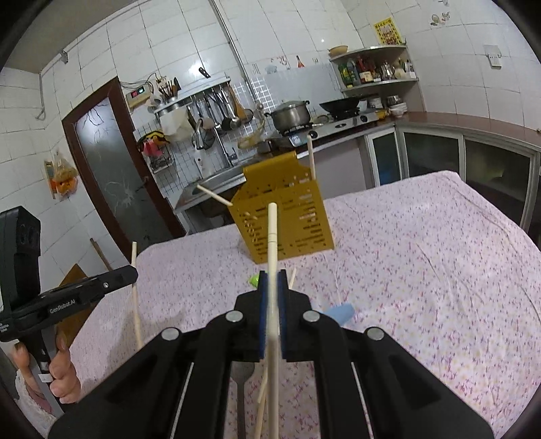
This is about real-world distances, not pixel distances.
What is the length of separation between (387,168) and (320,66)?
1.072m

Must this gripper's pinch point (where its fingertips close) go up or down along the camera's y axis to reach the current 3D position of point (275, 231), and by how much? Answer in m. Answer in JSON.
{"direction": "up", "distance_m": 0.030}

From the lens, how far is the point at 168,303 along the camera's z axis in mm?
365

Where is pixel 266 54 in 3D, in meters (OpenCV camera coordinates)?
(-0.040, -1.335, 1.269)

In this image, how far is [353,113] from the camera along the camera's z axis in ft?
4.057

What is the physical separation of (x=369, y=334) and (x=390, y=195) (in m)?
0.435

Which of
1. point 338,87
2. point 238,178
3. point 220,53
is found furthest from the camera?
point 338,87

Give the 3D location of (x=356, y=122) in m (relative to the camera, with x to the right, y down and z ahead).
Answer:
(0.552, -0.641, 1.152)

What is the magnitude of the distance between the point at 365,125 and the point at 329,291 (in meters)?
1.309

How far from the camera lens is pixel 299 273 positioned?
32.9 cm

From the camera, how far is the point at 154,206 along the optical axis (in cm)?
147.6

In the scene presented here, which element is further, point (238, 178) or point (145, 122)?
point (145, 122)

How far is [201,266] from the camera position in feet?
1.454

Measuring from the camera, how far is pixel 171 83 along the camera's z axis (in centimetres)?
113.1

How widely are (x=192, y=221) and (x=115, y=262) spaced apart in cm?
117.7

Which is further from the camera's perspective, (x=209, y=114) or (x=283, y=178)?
(x=209, y=114)

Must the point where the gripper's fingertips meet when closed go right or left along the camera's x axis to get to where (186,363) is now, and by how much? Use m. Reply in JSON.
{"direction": "left", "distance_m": 0.034}

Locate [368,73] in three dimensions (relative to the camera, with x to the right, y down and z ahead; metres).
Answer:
(0.812, -1.243, 1.271)

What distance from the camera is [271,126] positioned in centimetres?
149.7

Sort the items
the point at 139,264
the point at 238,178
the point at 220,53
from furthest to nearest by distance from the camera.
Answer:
the point at 220,53
the point at 238,178
the point at 139,264

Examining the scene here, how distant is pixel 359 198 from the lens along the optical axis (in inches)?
17.74

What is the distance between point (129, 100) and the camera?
1.074 meters

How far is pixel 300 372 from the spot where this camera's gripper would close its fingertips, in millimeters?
144

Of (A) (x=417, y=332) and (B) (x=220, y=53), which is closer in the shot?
(A) (x=417, y=332)

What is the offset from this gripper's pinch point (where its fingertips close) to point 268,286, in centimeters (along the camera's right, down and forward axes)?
(-0.2, 0.0, -1.7)

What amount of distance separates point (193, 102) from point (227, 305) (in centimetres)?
141.7

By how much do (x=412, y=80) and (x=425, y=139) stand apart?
0.762m
